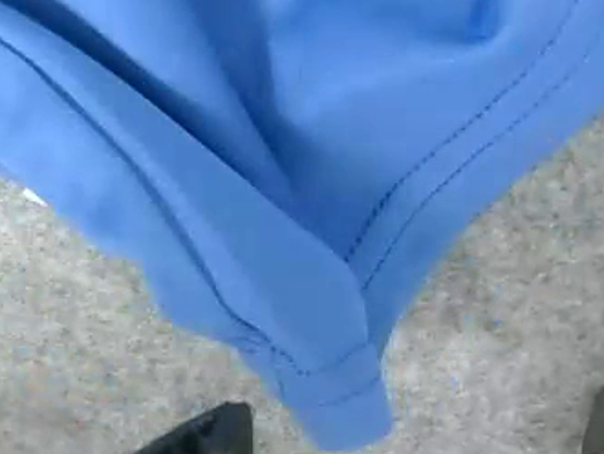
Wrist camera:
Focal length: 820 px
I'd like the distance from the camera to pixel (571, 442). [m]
0.202

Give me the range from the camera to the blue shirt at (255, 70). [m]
0.169

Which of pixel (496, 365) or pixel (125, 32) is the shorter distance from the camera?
pixel (125, 32)

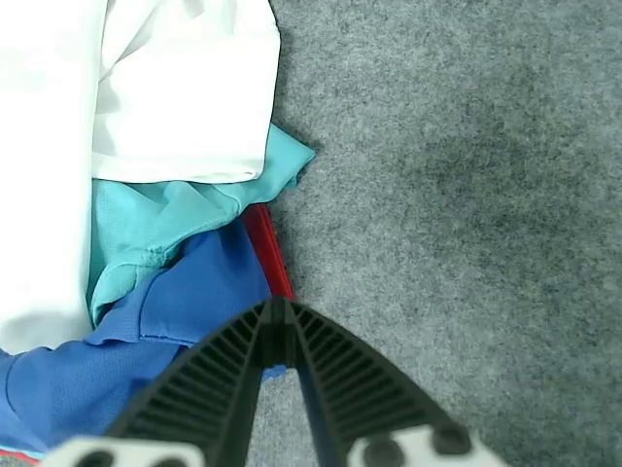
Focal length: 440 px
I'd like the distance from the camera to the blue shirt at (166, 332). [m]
0.182

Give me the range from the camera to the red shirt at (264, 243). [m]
0.257

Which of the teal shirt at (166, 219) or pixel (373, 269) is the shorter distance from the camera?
teal shirt at (166, 219)

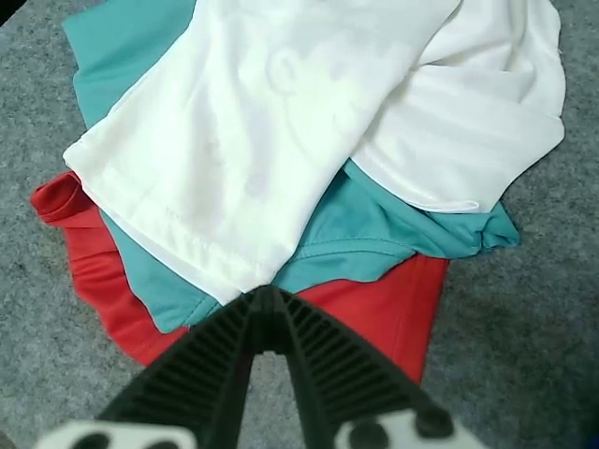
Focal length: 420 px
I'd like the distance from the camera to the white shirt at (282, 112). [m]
0.243

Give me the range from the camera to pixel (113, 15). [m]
0.290

